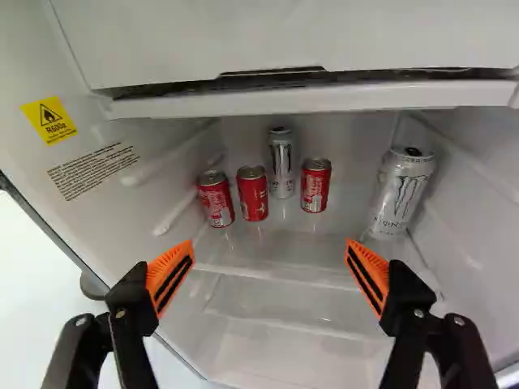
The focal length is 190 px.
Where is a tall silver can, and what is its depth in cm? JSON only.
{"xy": [406, 169], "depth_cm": 25.6}
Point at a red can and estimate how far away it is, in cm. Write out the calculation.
Pixel: (251, 178)
Edge pixels: (249, 166), (258, 221)
Span in the image = sqrt((258 - 249)^2 + (221 - 166)^2) = 56 px
True span: about 11.0 cm
Distance = focal length * true span / span in the image = 190 * 11.0 / 56 = 37.3 cm
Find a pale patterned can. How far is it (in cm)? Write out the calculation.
Pixel: (213, 182)
Edge pixels: (210, 170), (221, 226)
Span in the image = sqrt((221 - 210)^2 + (226 - 170)^2) = 57 px
True span: about 11.1 cm
Distance = focal length * true span / span in the image = 190 * 11.1 / 57 = 37.0 cm
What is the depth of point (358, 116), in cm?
38.7
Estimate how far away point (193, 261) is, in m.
0.189
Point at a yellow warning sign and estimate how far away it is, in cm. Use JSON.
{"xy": [47, 115], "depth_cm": 15.2}
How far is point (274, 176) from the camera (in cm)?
42.6
